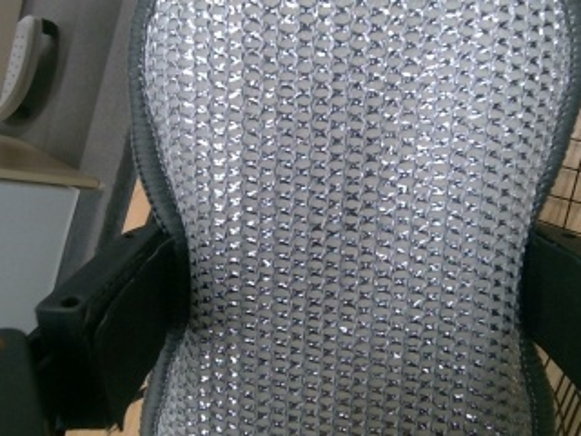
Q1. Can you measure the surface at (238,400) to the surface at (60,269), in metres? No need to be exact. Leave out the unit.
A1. 1.39

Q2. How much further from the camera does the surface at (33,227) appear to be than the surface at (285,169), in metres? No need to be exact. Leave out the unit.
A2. 1.08

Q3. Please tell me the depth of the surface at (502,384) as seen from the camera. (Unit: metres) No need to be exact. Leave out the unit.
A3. 0.08

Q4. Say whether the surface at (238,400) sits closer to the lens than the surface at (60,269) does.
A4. Yep

